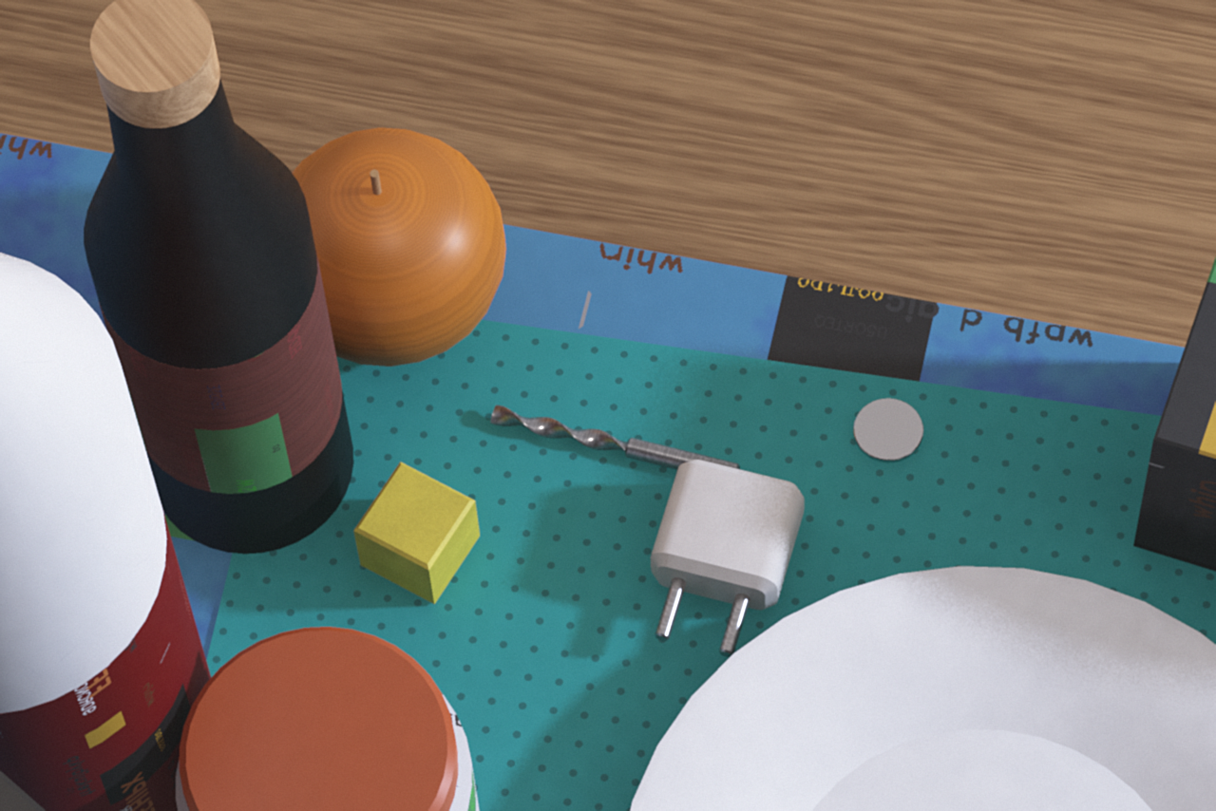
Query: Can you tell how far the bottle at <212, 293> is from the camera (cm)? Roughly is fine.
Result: About 108 cm from the camera.
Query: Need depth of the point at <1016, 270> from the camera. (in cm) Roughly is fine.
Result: The depth is 229 cm.
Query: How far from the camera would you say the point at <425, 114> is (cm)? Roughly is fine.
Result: I'd estimate 235 cm.
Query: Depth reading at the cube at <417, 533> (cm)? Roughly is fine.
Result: The depth is 118 cm.
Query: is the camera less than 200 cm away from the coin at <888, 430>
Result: yes
